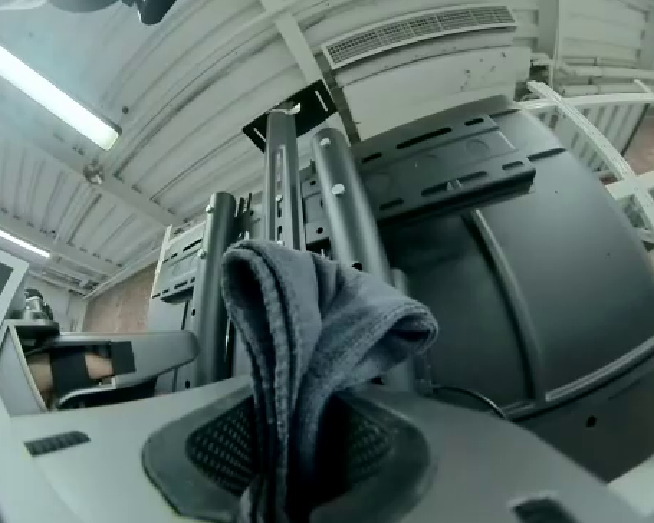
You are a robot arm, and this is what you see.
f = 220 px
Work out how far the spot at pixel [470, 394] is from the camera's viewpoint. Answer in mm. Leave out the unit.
198

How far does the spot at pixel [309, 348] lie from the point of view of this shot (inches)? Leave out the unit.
3.1

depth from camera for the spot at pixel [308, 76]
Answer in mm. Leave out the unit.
1144

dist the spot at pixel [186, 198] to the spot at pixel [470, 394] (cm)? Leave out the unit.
266.9

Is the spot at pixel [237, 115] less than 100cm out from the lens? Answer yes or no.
No.

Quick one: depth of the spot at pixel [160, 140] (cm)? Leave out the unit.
140.3

